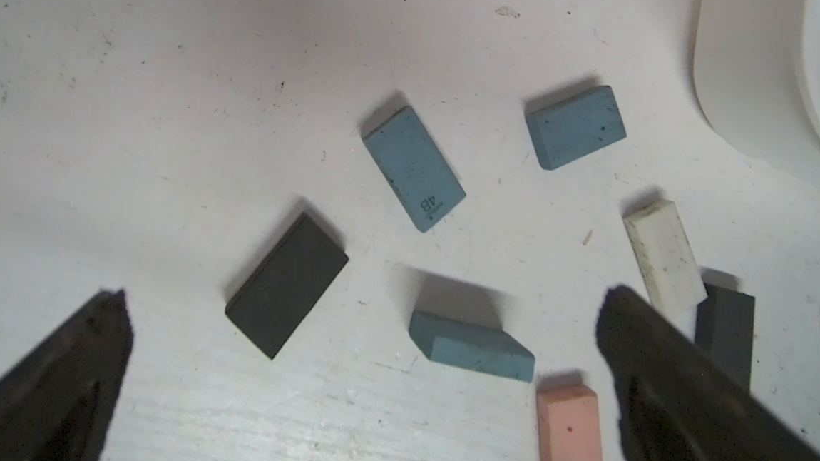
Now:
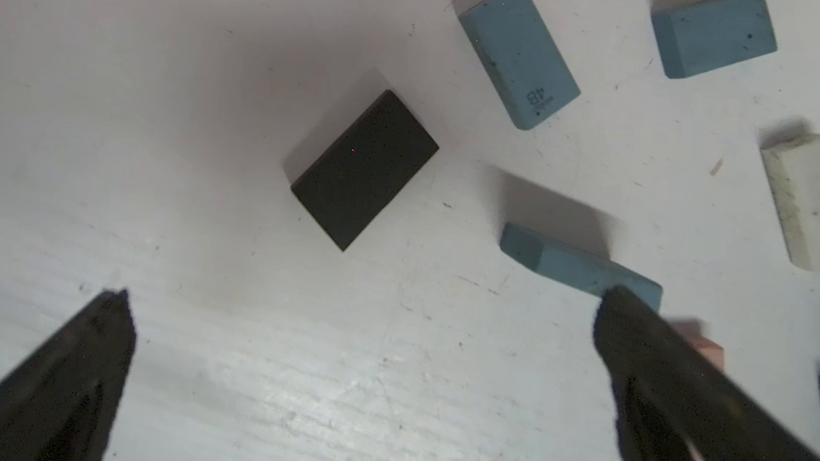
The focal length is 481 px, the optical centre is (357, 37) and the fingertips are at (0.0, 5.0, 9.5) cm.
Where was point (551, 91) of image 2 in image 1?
[441, 197]
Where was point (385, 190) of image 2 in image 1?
[306, 300]
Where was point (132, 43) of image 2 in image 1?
[80, 200]
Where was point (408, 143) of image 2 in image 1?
[322, 257]
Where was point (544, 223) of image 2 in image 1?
[445, 308]
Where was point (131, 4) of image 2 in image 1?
[78, 166]
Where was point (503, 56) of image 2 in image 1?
[398, 173]
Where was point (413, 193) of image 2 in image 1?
[332, 296]
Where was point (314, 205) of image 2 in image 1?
[244, 323]
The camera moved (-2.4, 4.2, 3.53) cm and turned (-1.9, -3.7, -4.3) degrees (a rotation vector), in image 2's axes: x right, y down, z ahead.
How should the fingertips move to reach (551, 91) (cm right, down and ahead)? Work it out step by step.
Match in image 1: (441, 197)
Lens distortion: small, but non-square pixels can throw off triangulation
Estimated depth ≈ 16.9 cm
Right of the camera = (x - centre x) · depth / focal length = (551 - 357) · 16.9 / 481 = 6.8 cm
Down from the camera = (y - centre y) · depth / focal length = (91 - 37) · 16.9 / 481 = 1.9 cm
From the fingertips = (right, down, depth) - fingertips = (6.8, 1.9, 16.9) - (0.0, 5.0, 9.5) = (6.8, -3.1, 7.4) cm
Would closing now pinch that exact spot? no
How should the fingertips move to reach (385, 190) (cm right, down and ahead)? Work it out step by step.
Match in image 1: (306, 300)
Lens distortion: small, but non-square pixels can throw off triangulation
Estimated depth ≈ 15.6 cm
Right of the camera ≈ 0.9 cm
Down from the camera ≈ 4.6 cm
From the fingertips = (right, down, depth) - fingertips = (0.9, 4.6, 15.6) - (0.0, 5.0, 9.5) = (0.9, -0.4, 6.1) cm
Would closing now pinch that exact spot? no
